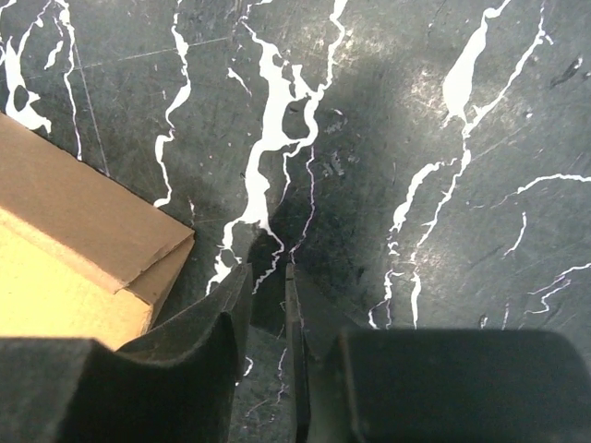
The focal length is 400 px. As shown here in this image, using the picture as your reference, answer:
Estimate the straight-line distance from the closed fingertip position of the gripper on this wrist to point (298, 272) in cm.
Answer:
2.1

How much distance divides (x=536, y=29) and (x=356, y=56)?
52 millimetres

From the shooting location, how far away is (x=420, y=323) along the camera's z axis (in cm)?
15.2

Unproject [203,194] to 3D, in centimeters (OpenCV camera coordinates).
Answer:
(-3.5, -1.0, 15.0)

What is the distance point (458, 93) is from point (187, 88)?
0.090 meters

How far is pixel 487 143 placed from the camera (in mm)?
130

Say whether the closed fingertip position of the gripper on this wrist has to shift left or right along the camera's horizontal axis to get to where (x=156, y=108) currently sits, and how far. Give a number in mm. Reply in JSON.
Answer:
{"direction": "left", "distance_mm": 39}

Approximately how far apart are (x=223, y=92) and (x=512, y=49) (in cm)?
9.2

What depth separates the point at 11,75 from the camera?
5.81 inches

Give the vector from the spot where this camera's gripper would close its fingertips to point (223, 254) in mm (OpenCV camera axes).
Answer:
(-17, -6, 7)

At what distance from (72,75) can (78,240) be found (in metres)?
0.070

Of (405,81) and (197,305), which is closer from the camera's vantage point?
(197,305)

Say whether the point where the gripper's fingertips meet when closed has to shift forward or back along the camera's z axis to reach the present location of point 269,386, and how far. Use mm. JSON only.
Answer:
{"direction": "forward", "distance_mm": 22}

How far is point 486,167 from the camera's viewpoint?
0.433 ft

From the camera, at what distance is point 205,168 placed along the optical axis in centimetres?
14.7

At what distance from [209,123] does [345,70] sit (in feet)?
0.165

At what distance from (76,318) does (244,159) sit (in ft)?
0.334

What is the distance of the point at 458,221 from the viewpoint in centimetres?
13.8

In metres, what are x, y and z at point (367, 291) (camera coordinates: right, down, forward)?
(0.027, 0.026, 0.151)

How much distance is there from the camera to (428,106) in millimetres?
129

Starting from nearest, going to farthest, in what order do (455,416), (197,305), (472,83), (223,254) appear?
(455,416)
(197,305)
(472,83)
(223,254)

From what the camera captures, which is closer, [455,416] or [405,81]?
[455,416]

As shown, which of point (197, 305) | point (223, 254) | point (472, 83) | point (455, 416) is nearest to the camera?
point (455, 416)

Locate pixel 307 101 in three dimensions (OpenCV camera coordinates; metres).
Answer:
(0.004, -0.040, 0.134)

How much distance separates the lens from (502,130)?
0.128m

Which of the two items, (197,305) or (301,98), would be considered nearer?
(197,305)

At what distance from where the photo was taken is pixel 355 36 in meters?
0.127
